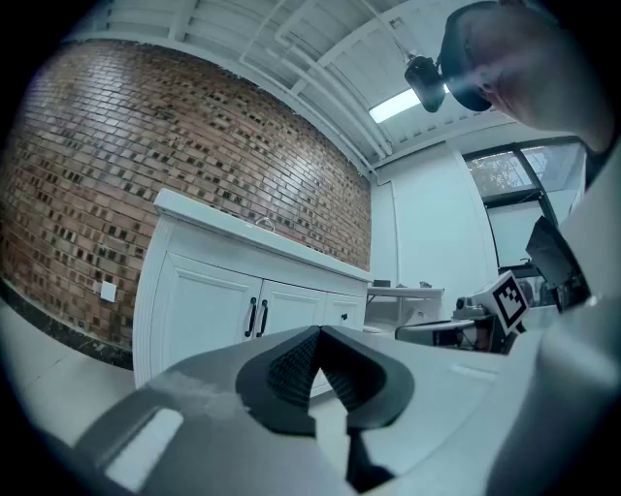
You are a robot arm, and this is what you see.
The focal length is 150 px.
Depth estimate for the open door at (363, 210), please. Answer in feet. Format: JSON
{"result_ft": null}
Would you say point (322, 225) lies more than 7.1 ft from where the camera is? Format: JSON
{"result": false}
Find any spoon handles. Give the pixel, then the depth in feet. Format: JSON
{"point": null, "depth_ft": null}
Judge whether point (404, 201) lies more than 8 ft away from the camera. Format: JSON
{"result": false}
